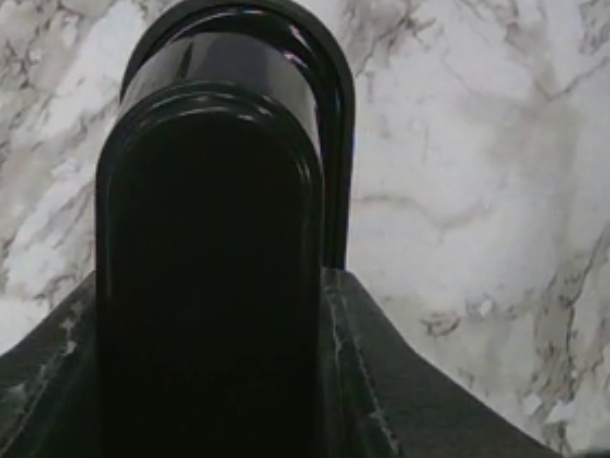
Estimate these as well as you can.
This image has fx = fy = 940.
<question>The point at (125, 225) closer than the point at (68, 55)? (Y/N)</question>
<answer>Y</answer>
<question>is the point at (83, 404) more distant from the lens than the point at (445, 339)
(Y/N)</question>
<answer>N</answer>
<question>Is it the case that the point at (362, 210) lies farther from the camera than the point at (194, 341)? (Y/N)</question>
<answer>Y</answer>
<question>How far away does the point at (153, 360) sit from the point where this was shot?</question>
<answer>approximately 11.8 centimeters</answer>
